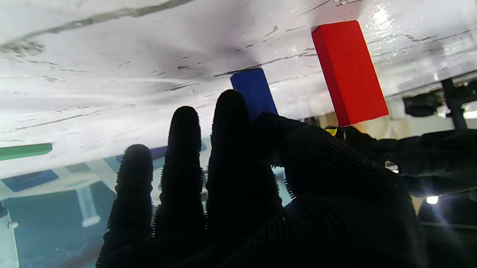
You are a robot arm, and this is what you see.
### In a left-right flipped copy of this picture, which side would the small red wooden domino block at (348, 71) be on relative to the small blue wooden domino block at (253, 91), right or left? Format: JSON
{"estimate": "left"}

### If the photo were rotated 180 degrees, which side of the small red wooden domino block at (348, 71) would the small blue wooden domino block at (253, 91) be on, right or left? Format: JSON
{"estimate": "right"}

